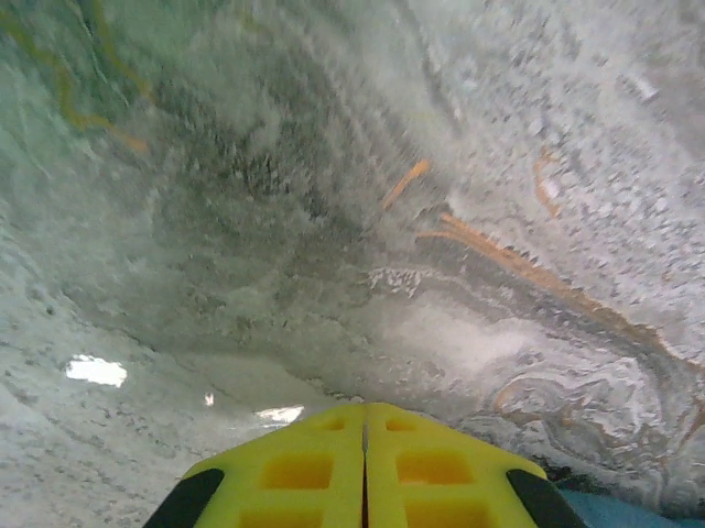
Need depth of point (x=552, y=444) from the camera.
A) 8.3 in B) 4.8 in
B

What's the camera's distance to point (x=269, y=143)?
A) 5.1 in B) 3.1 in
B

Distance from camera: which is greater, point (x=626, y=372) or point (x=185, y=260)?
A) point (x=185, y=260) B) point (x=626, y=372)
B

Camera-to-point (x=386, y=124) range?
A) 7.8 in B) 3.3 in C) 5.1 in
B

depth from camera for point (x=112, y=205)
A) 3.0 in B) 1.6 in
A

